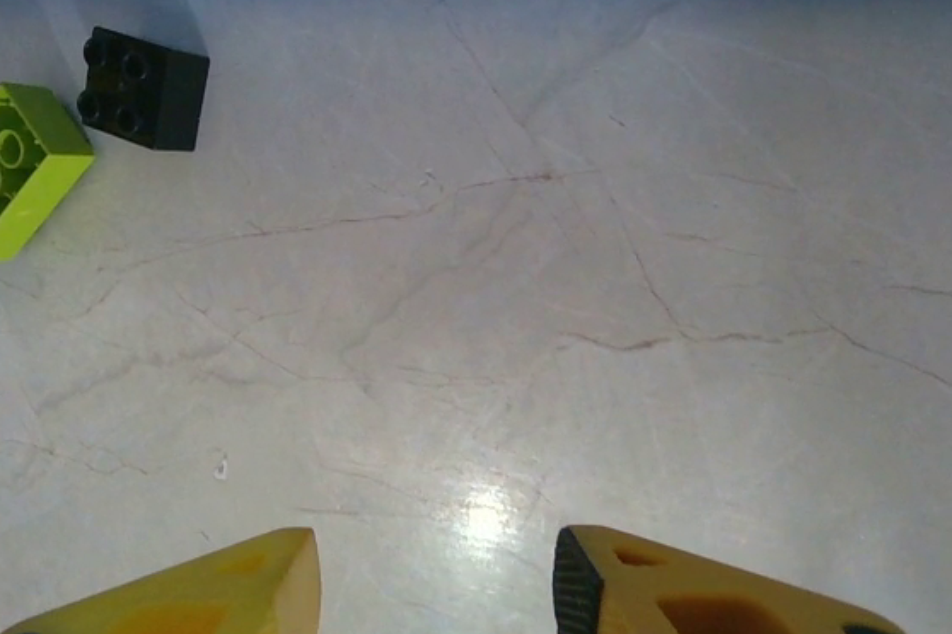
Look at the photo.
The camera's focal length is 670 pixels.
What is the remaining forward travel for the fingers to reach the lime-green studded brick at 23,154? -> 6 inches
Determine if the lime-green studded brick at 23,154 is positioned left of the end effector. (Y/N) -> Y
